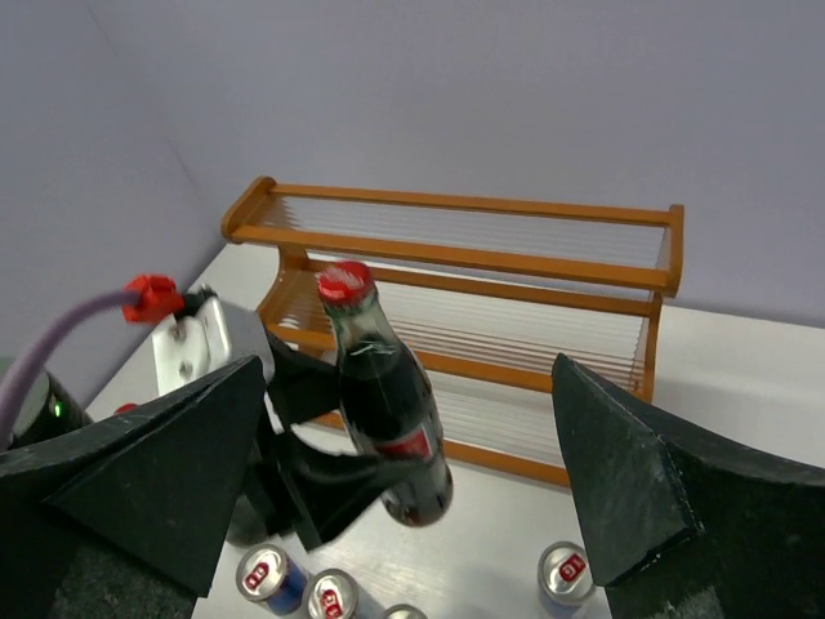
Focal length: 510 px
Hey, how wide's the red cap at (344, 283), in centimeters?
2.5 cm
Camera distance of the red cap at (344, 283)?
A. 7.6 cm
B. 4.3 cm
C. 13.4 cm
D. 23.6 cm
D.
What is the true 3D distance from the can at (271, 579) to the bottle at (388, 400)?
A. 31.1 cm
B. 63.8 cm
A.
